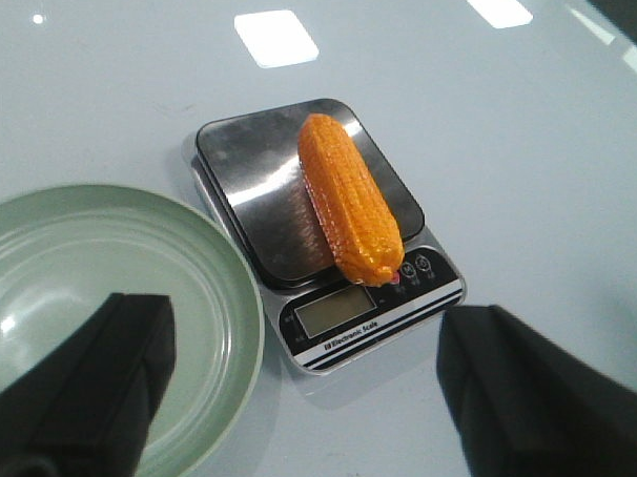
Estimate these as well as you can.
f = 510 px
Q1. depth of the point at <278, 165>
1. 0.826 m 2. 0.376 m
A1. 2

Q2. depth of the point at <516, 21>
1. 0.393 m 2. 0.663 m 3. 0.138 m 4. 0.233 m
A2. 2

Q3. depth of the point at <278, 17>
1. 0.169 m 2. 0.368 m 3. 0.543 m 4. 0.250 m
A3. 3

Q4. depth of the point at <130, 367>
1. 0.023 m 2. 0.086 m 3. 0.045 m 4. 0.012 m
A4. 2

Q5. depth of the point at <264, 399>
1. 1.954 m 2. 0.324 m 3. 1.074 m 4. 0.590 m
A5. 2

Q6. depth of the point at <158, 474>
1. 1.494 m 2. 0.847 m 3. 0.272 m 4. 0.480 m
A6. 3

